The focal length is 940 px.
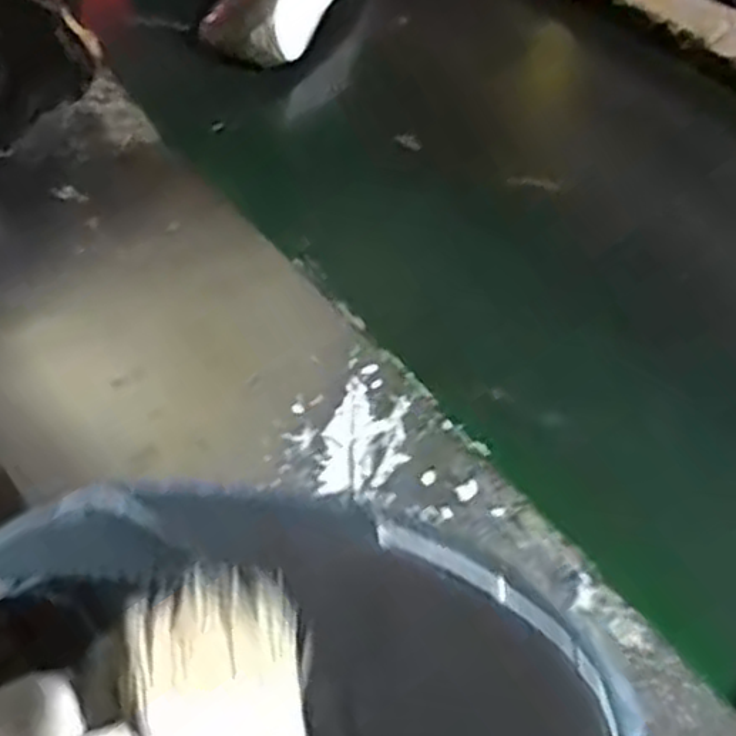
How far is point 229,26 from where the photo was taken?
80.1cm

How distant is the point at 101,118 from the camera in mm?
707

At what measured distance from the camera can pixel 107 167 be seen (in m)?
0.692

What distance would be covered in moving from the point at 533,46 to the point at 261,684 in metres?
0.774

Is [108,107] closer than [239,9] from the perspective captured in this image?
Yes

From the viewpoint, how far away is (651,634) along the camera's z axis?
0.455 meters

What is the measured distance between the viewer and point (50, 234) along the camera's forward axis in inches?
25.81

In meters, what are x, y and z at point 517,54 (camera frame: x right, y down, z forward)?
(0.131, -0.272, 0.859)

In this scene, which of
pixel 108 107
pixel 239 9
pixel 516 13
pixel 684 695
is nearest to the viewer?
pixel 684 695

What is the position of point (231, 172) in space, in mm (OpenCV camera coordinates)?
(-106, -149, 747)

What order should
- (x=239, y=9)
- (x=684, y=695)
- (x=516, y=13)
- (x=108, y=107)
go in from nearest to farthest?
(x=684, y=695) < (x=108, y=107) < (x=239, y=9) < (x=516, y=13)

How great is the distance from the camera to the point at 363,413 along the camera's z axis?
537 millimetres

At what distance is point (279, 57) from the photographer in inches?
31.77

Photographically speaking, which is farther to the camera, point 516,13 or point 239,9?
point 516,13

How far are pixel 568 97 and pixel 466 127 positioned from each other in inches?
3.75

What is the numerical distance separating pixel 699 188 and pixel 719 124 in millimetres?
63

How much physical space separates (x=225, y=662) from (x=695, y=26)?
2.676 ft

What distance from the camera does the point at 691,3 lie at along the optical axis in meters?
0.882

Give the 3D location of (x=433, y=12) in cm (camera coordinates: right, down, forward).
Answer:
(6.0, -32.6, 90.7)

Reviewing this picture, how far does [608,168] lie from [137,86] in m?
0.410

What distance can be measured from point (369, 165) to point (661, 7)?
32.1cm

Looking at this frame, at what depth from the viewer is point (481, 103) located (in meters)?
0.817

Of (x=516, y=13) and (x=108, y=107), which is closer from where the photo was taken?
(x=108, y=107)
